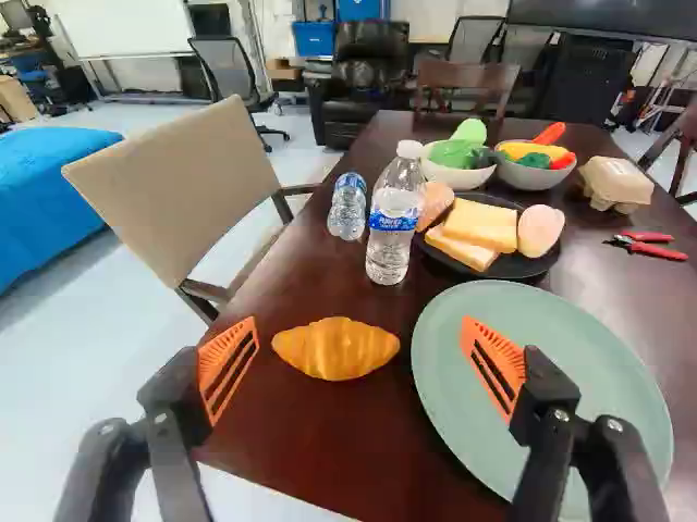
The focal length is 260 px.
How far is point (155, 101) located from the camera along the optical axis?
3749 mm

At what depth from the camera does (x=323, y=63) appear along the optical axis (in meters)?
2.955

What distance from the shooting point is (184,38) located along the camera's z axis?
2999mm

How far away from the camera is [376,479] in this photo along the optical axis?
224mm

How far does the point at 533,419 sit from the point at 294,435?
21.7 centimetres

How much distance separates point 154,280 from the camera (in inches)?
52.71

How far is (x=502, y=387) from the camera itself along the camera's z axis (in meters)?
0.130

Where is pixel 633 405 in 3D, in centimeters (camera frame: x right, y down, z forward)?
(27.8, 13.7, 25.1)

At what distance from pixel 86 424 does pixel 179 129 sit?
1.066 m

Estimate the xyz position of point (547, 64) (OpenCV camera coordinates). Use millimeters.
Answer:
(1836, -1996, 2451)

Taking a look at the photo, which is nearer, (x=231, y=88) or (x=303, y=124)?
(x=231, y=88)

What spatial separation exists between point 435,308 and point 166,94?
528.4 centimetres

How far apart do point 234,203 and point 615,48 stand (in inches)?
134.63

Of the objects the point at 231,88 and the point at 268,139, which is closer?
the point at 231,88

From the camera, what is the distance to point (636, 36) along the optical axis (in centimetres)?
212.1

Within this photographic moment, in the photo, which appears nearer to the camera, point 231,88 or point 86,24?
point 231,88

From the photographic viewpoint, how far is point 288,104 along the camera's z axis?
3.704 meters

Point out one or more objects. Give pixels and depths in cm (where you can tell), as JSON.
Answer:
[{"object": "golden-brown croissant", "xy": [337, 347], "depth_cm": 26.8}, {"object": "egg carton", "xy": [614, 183], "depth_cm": 49.0}, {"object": "beige chair", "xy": [179, 185], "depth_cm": 52.8}, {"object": "black plate", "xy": [522, 264], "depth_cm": 40.5}, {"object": "empty green plate", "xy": [582, 363], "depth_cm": 28.8}, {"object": "upright water bottle", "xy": [394, 222]}]
